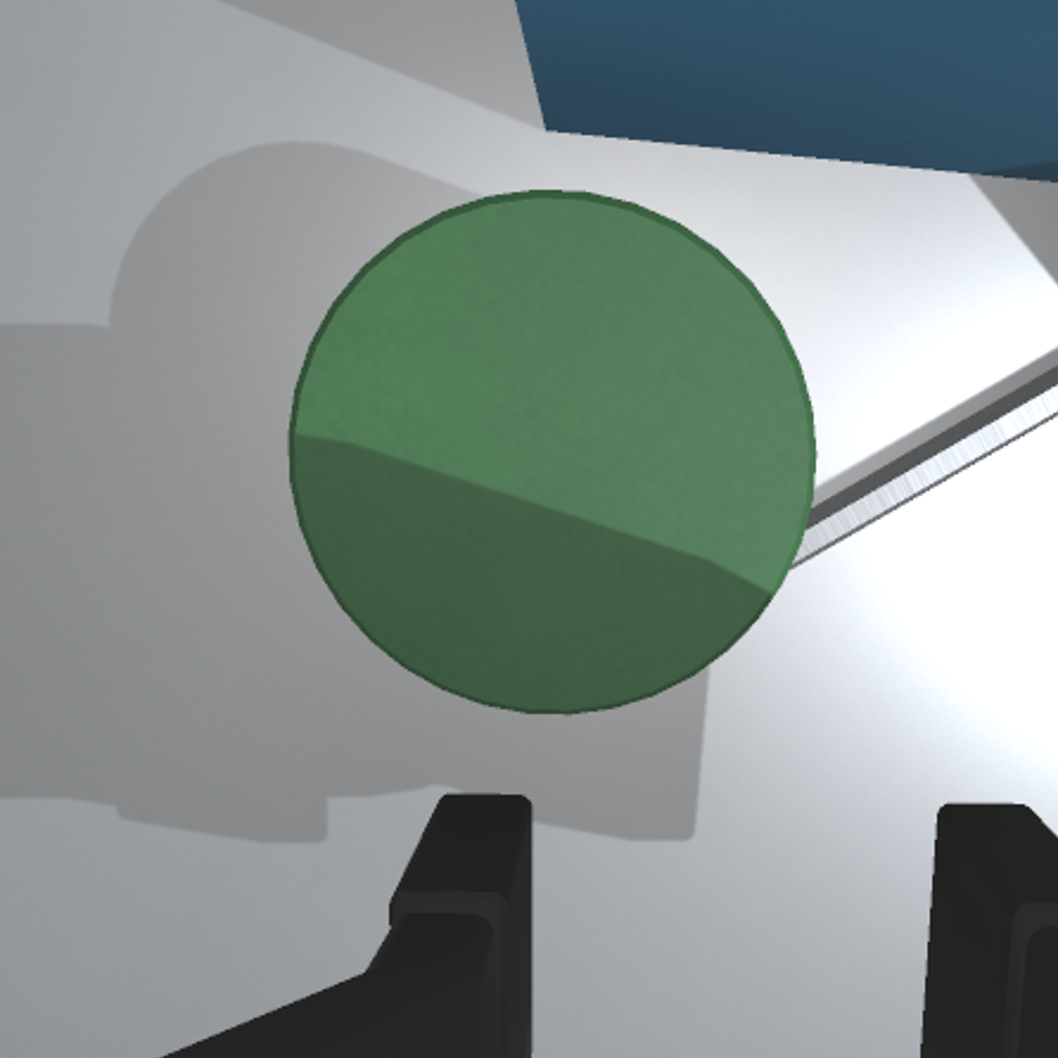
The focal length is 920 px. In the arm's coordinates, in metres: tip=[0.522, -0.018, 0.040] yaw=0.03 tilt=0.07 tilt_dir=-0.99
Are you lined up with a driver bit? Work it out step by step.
Driver bit: at (988, 430)
Going straight down, the gripper lands at: (693, 773)
Offset right in the picture ≈ 0.032 m
Offset up in the picture ≈ 0.045 m
Picture right, in the arm's axes = (cos(yaw), sin(yaw)) = (cos(0.03), sin(0.03)) = (1.000, 0.030)
Picture up, in the arm's axes = (-sin(yaw), cos(yaw)) = (-0.030, 1.000)
Move = offset right × picture right + offset up × picture up = 0.032 × (1.000, 0.030) + 0.045 × (-0.030, 1.000) = (0.031, 0.046) m
Target = tip + move = (0.522, -0.018) + (0.031, 0.046) = (0.553, 0.028) m
Length of the move = √(0.031² + 0.046²) = 0.055 m
Lined up (within 0.02 m)? 0.055 ≥ 0.02, so no
